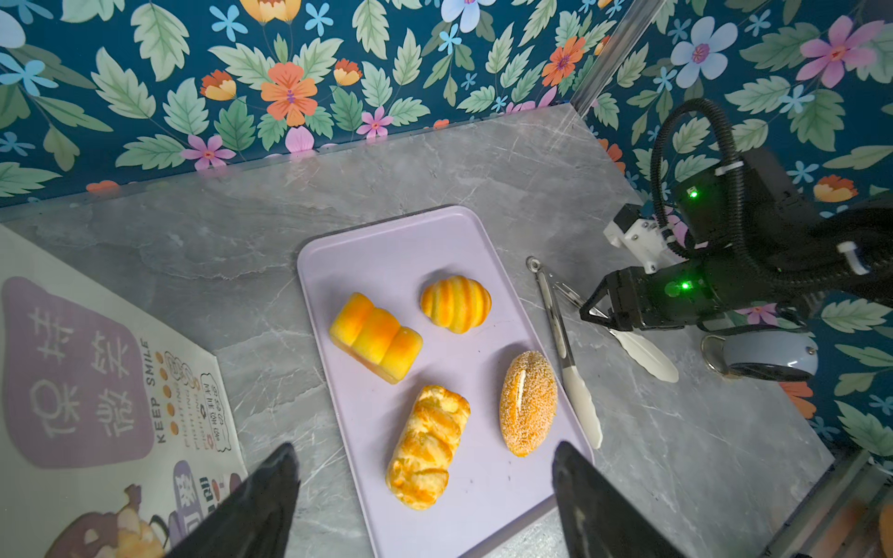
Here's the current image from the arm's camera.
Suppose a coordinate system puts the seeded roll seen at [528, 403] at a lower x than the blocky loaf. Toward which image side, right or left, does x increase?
Left
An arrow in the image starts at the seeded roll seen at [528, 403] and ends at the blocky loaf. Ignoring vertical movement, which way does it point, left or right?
Left
